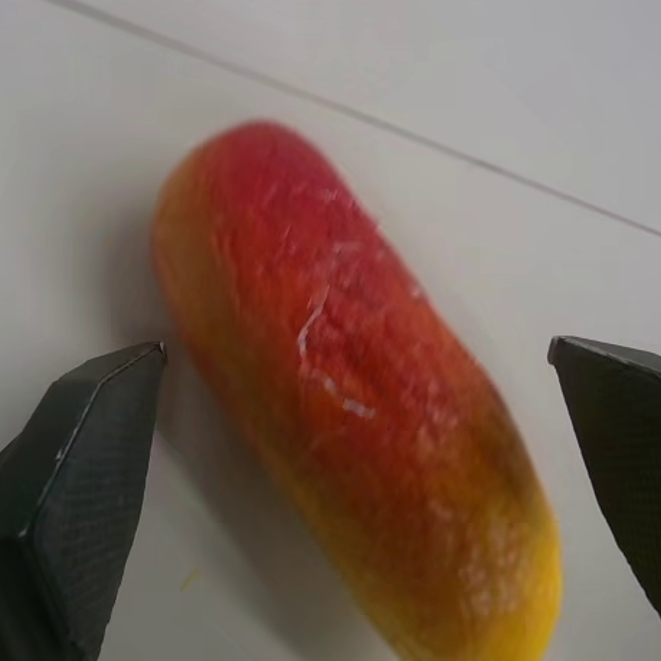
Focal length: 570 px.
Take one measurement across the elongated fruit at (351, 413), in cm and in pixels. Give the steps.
True span ~ 3.7 cm
Endpoints: (269, 470), (457, 341)
Span in pixels = sqrt((457 - 269)**2 + (470 - 341)**2) = 228 px
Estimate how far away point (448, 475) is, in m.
0.082
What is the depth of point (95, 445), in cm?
6.9
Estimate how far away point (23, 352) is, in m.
0.095
